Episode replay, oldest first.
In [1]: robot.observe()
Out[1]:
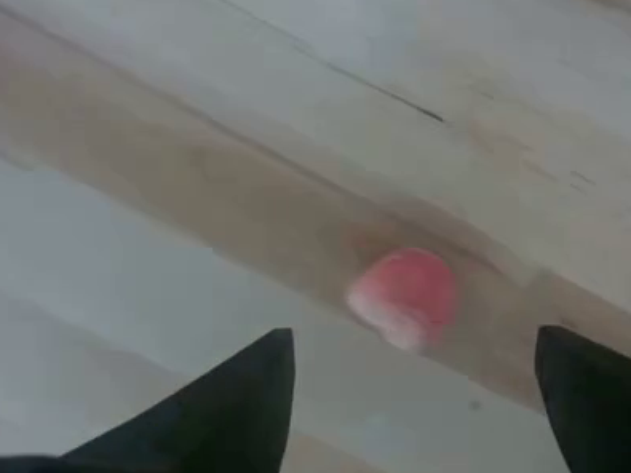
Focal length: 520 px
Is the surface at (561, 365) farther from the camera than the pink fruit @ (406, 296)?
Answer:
no
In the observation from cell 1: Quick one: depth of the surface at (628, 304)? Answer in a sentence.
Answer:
The surface at (628, 304) appears at a camera distance of 154 millimeters.
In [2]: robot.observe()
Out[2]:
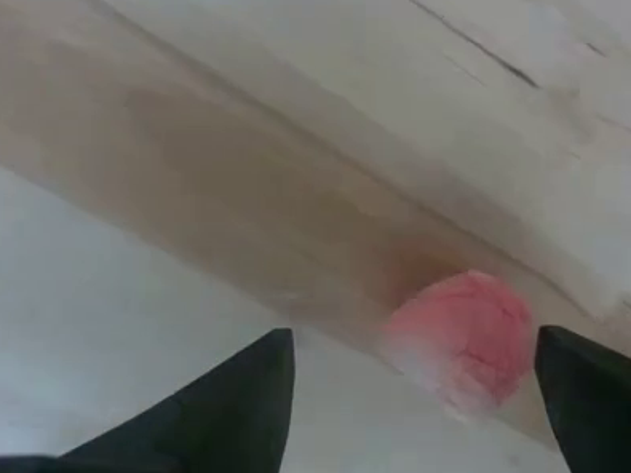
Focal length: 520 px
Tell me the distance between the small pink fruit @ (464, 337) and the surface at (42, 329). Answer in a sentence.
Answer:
The distance from the small pink fruit @ (464, 337) to the surface at (42, 329) is 85 millimeters.
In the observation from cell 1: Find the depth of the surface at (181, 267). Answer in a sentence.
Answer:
The image puts the surface at (181, 267) at a depth of 164 millimeters.
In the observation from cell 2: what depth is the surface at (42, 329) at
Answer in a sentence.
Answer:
Relative to the camera, the surface at (42, 329) sits at a depth of 111 millimeters.
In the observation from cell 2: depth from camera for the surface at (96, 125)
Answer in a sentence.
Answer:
Seen from the camera, the surface at (96, 125) lies at a depth of 98 millimeters.
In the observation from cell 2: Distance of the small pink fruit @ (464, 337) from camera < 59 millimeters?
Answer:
no
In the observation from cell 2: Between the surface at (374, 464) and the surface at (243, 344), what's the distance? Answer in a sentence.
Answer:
A string stretched from the surface at (374, 464) to the surface at (243, 344) would measure 46 millimeters.
